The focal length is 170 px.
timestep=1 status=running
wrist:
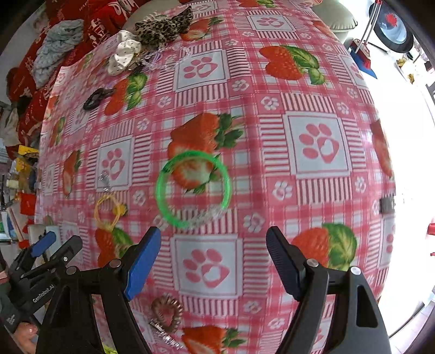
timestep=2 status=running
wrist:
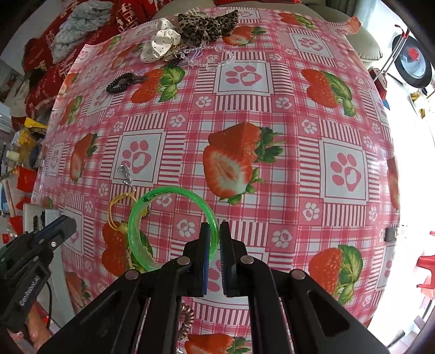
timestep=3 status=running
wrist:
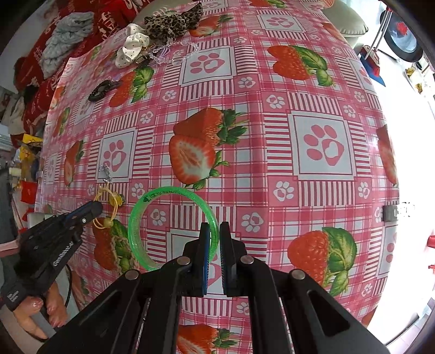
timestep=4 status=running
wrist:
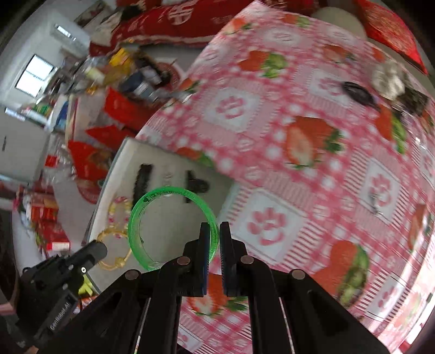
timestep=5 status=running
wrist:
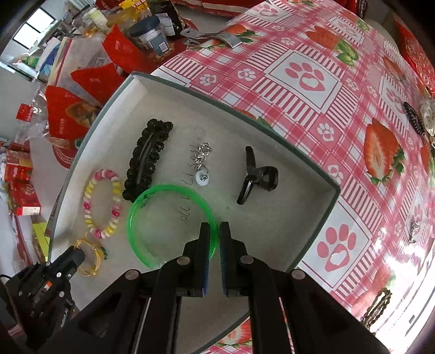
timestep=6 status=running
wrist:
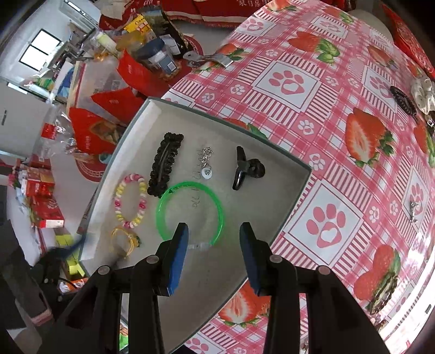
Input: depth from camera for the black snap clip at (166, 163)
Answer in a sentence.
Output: The z-distance from the camera to the black snap clip at (166, 163) is 188 mm.
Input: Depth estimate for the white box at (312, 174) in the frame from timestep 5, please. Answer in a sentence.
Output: In camera coordinates, the white box at (312, 174) in the frame from timestep 5 has a depth of 102 mm.
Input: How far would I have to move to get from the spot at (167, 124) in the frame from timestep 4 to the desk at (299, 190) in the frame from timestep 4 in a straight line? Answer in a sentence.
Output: Between the spot at (167, 124) in the frame from timestep 4 and the desk at (299, 190) in the frame from timestep 4, the distance is 232 mm.
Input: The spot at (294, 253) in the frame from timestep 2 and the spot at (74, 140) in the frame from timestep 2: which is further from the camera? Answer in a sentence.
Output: In terms of distance to the camera, between the spot at (294, 253) in the frame from timestep 2 and the spot at (74, 140) in the frame from timestep 2 the larger belongs to the spot at (74, 140) in the frame from timestep 2.
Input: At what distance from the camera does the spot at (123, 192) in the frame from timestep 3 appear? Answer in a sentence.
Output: The camera is separated from the spot at (123, 192) in the frame from timestep 3 by 181 mm.
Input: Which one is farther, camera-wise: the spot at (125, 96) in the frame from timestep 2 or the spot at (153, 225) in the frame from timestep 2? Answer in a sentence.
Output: Of the spot at (125, 96) in the frame from timestep 2 and the spot at (153, 225) in the frame from timestep 2, the one with the larger depth is the spot at (125, 96) in the frame from timestep 2.
